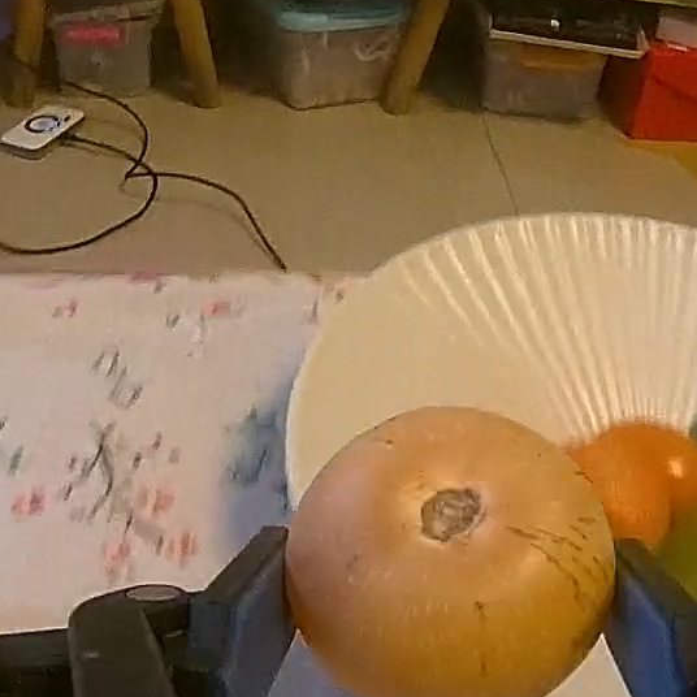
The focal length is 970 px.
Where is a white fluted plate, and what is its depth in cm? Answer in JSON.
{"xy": [561, 324], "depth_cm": 30.5}
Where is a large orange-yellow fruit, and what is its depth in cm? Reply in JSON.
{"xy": [453, 558], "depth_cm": 12.7}
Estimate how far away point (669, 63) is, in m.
1.117
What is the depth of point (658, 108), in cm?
115.3
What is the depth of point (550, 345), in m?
0.301
